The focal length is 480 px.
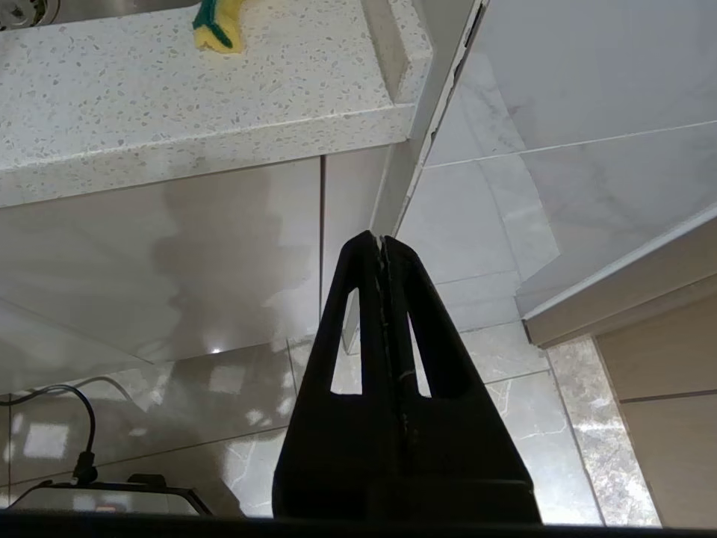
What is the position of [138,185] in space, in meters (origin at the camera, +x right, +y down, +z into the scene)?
(-0.148, -0.056, 0.316)

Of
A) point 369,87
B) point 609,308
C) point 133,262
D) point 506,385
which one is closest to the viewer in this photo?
point 369,87

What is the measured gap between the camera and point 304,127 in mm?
298

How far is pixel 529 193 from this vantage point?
0.464m

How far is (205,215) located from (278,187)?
0.073 m

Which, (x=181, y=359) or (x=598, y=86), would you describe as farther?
(x=181, y=359)

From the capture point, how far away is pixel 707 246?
0.665 m

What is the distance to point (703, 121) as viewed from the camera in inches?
15.62

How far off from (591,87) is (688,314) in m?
0.741

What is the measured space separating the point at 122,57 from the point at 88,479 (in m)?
0.866

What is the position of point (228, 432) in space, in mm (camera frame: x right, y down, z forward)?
(-275, 346, 1003)

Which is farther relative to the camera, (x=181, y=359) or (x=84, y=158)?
(x=181, y=359)

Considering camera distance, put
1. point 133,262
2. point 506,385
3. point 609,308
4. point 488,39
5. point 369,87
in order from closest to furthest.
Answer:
point 488,39
point 369,87
point 133,262
point 609,308
point 506,385

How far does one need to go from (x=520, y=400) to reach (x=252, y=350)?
0.613 meters

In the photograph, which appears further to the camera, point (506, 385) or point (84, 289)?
point (506, 385)

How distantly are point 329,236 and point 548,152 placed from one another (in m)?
0.231

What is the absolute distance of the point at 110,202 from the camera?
35.3cm

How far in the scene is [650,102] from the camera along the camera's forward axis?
1.147ft

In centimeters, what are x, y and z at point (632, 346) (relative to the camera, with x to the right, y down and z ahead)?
(57.4, 16.2, 103.4)

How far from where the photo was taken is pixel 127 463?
3.175ft

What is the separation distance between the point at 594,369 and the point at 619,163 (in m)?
0.839

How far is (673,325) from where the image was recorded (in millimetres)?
919

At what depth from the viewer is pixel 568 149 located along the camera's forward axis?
15.46 inches
